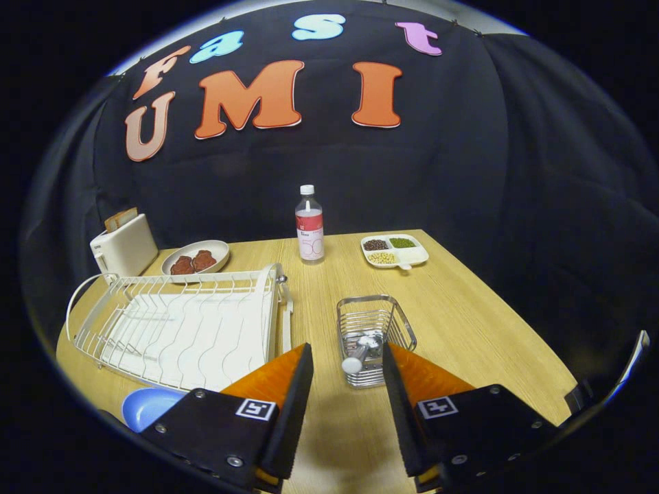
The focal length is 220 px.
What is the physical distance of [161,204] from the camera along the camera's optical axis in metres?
0.638

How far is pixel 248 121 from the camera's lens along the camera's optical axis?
542 mm

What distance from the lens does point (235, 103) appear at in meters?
0.500

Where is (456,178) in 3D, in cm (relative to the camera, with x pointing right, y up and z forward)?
(43.3, 27.7, 65.3)

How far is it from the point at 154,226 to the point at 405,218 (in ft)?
3.109

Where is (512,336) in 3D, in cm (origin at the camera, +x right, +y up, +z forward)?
(28.5, -15.9, 23.6)

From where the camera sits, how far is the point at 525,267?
23.10 inches

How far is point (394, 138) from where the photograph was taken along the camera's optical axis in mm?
603

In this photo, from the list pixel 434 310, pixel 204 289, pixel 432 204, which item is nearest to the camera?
pixel 434 310

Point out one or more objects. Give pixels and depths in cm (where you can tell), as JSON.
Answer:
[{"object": "white dish rack", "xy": [181, 326], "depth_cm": 30.4}, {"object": "tabletop", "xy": [483, 329], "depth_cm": 26.9}, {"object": "wire basket", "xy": [375, 336]}]

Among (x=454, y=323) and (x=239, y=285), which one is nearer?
(x=454, y=323)

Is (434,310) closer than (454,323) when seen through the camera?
No

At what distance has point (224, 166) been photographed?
60.7 cm

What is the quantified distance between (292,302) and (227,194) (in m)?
0.492

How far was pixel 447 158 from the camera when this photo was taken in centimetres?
63.2

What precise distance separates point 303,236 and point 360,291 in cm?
17.5

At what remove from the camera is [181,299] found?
1.226 ft

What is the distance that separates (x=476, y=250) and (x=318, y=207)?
0.672m
